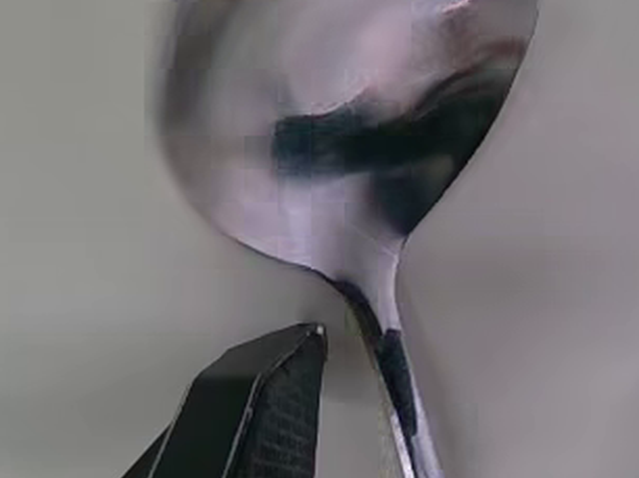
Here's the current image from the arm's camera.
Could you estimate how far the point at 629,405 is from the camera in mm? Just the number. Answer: 116
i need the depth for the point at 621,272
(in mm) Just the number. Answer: 112
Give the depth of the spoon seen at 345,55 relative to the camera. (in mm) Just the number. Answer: 92
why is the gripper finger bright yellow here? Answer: The gripper finger in view is black, not yellow.
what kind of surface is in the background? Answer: plain, smooth grey surface
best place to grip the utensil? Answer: by its narrow handle
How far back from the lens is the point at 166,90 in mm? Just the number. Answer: 94
